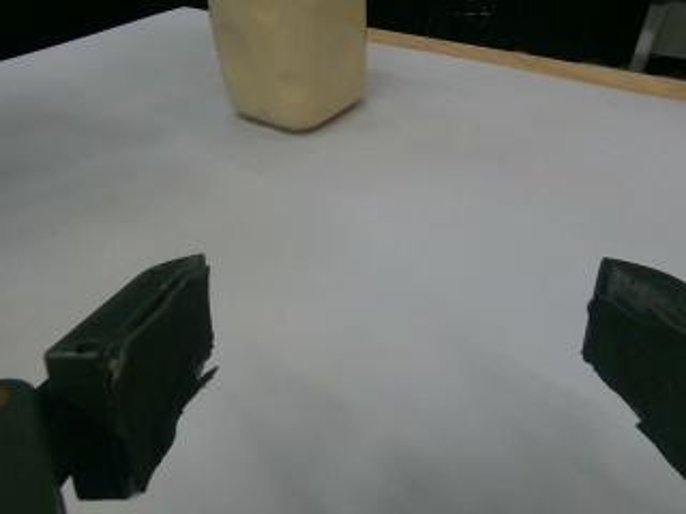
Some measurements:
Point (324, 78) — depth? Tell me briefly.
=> Close to 300 millimeters.
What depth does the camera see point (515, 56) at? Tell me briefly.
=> Around 461 millimeters.
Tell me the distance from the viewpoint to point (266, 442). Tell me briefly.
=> It's 156 millimeters away.
